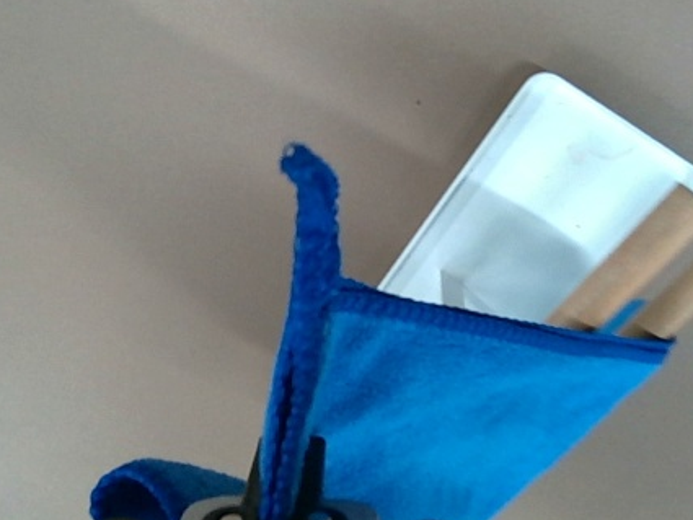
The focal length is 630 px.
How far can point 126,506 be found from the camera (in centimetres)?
15.7

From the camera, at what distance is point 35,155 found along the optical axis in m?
0.356

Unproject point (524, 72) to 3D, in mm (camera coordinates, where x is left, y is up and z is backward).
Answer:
(-88, 93, -315)

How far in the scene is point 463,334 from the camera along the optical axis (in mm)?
171

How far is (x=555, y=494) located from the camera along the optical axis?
42.2 cm

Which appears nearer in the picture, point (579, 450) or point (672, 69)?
point (672, 69)

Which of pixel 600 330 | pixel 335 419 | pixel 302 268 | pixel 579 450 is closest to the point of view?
pixel 302 268

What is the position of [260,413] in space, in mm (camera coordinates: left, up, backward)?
(58, -102, -419)

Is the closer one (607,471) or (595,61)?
(595,61)

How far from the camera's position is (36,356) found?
415 mm

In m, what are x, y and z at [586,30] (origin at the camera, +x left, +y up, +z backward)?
(-0.115, 0.110, -0.304)

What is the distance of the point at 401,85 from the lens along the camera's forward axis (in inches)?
12.71

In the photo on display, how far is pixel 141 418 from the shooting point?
0.428 metres

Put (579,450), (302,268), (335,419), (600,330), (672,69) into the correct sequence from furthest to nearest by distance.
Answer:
(579,450) > (672,69) > (600,330) > (335,419) > (302,268)

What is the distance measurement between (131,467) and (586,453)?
1.088 ft

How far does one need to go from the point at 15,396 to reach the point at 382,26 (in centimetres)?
34.6

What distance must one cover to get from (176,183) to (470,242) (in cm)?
16.8

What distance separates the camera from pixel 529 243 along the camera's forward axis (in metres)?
0.348

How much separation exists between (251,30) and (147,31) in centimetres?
5.5

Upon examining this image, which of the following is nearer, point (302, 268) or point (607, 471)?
point (302, 268)

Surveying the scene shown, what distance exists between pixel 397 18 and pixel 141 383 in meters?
0.279

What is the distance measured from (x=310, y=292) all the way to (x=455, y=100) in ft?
0.784

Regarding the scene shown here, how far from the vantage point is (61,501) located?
470 mm
